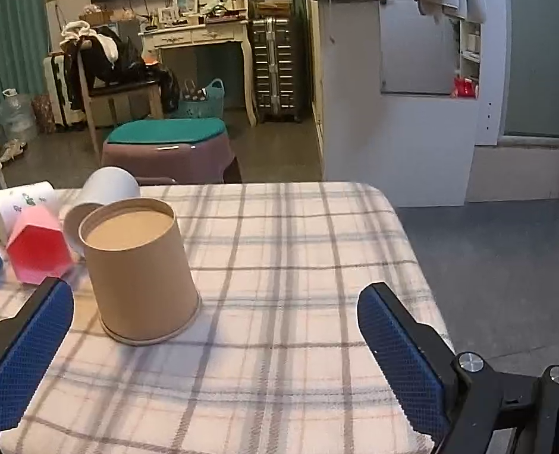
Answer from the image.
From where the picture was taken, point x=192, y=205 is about 44.2 centimetres away.
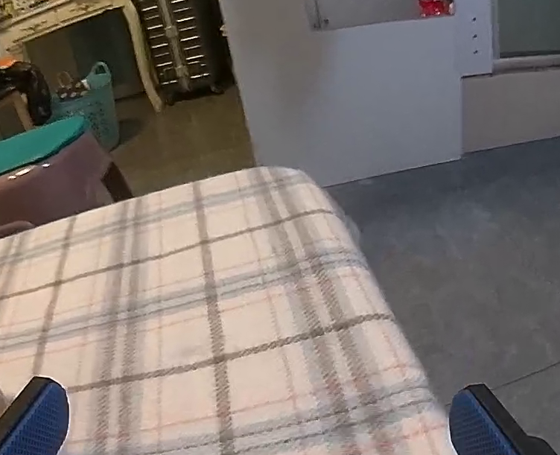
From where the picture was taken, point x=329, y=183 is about 132.1 centimetres away.
